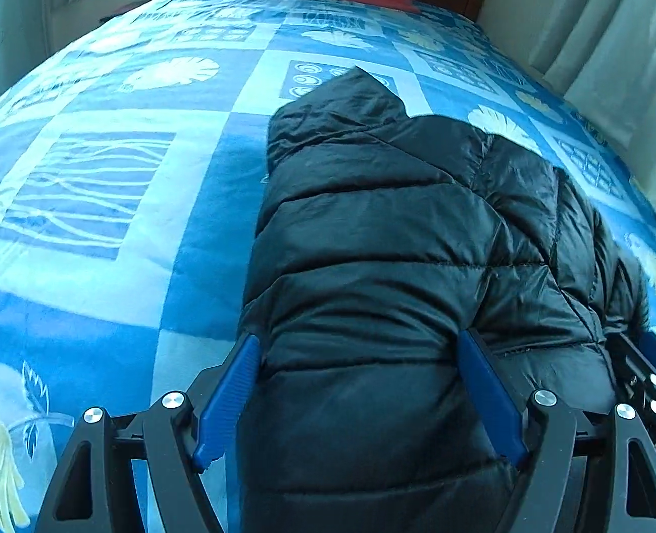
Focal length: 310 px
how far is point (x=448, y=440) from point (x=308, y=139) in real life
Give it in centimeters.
17.1
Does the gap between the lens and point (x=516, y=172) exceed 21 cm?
no
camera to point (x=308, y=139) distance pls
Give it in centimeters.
17.8
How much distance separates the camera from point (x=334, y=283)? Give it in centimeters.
11.8
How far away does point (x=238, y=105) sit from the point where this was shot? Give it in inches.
11.4
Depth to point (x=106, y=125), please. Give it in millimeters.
240
